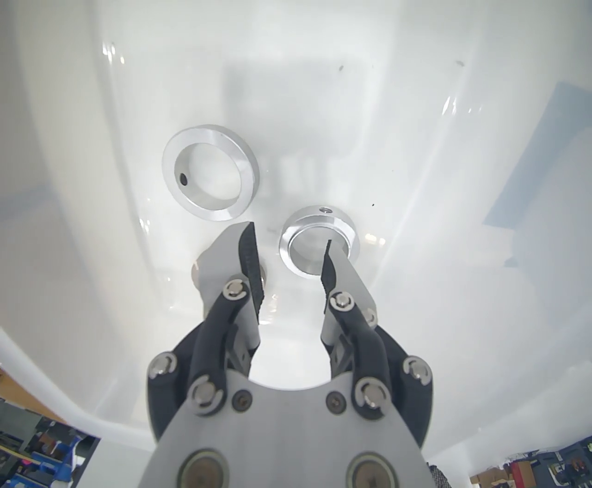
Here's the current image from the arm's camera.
### What's farther from the viewpoint: the white tray at column 70, row 276 or the surface at column 68, row 46?
The white tray at column 70, row 276

### How far away does the larger shaft collar at column 209, row 173 sit from the point where this was shot? Report lengths in m.
0.129 m

### Give me the range from the camera to the surface at column 390, row 97. Report lengths in m.
0.102 m

### Does the surface at column 426, row 225 fall at a range of less than 0.3 m from the camera? (yes/no)
Yes

### Estimate how far from the lens the surface at column 324, row 131 is. Report lengths in m.
0.113 m

